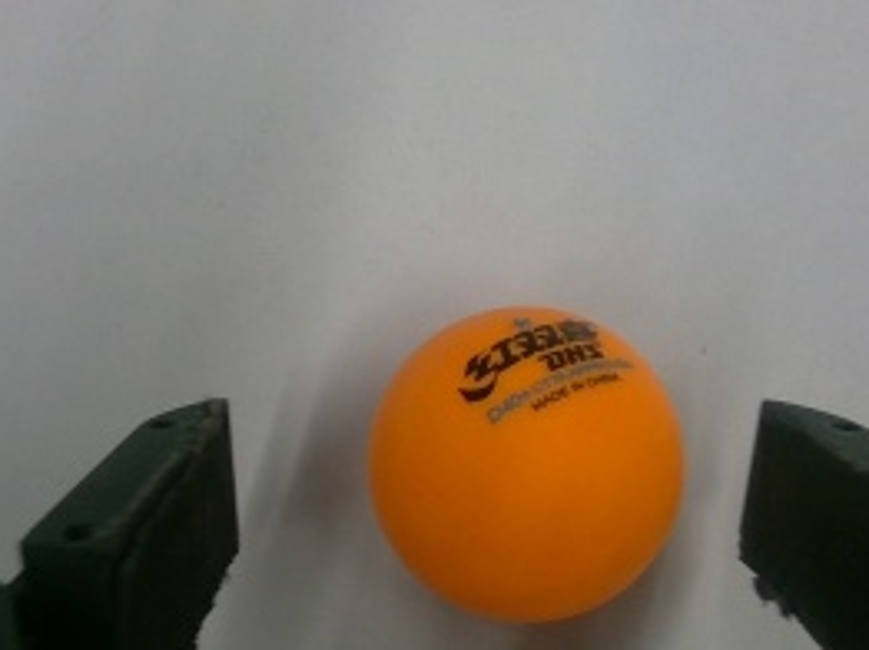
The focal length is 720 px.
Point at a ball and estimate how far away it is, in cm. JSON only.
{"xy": [529, 469], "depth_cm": 8.1}
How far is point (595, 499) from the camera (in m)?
0.083
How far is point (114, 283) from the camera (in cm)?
12.4
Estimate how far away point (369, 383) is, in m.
0.122
